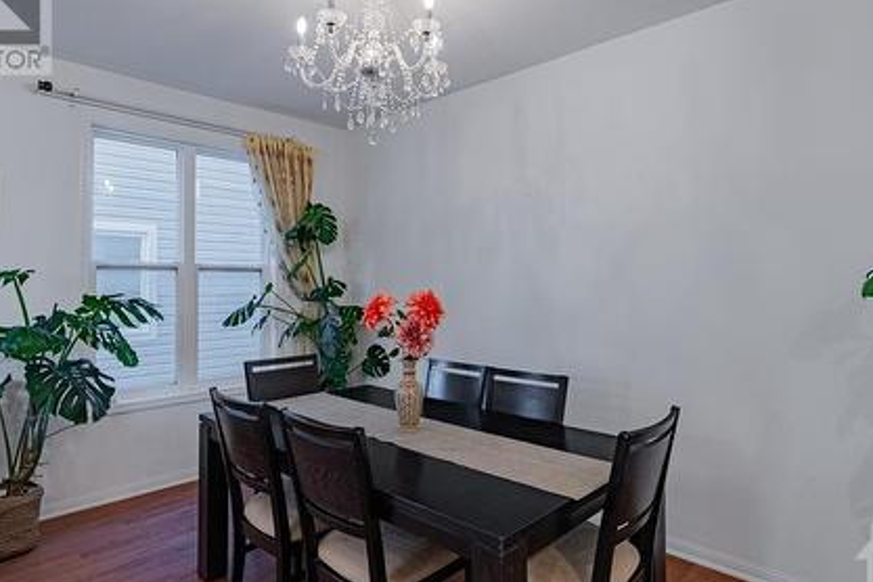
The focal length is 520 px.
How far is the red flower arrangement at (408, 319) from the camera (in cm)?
212.5
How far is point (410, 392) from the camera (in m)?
2.17
